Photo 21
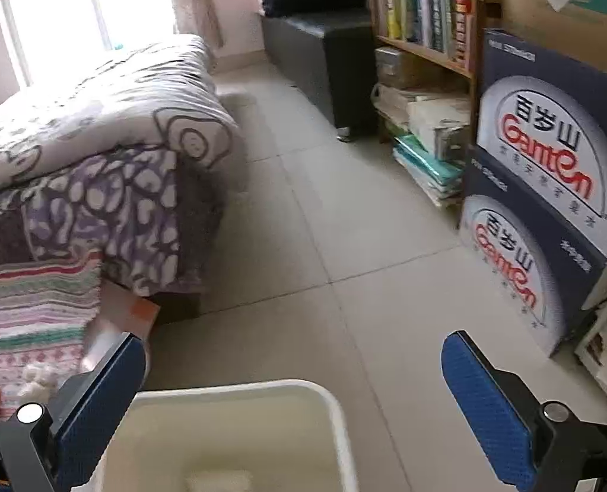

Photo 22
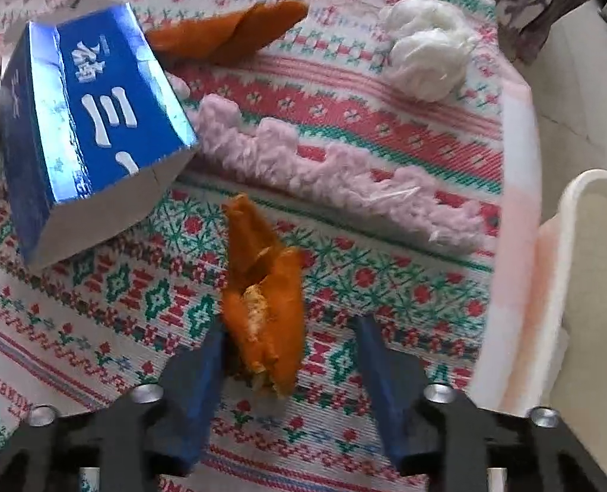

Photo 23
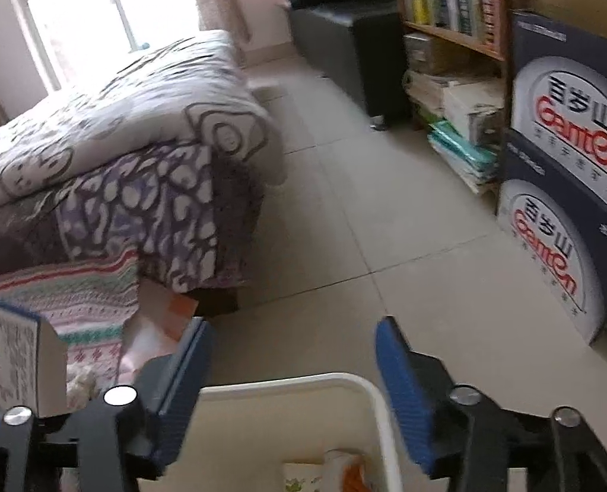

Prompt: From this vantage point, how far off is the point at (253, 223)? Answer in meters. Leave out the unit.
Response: 0.628

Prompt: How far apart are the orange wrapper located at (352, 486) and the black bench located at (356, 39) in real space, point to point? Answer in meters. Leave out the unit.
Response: 1.062

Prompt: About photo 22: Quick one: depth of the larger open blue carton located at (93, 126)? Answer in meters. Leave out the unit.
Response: 0.108

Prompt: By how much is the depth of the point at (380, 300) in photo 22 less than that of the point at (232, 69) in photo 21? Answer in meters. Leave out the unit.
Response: 2.124

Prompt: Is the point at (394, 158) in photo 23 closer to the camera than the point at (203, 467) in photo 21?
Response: no

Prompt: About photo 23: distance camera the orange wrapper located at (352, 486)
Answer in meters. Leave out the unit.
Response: 0.392

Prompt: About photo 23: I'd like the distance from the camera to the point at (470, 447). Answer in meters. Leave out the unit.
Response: 0.062

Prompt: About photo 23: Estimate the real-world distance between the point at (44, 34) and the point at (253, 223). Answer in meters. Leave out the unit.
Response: 2.637

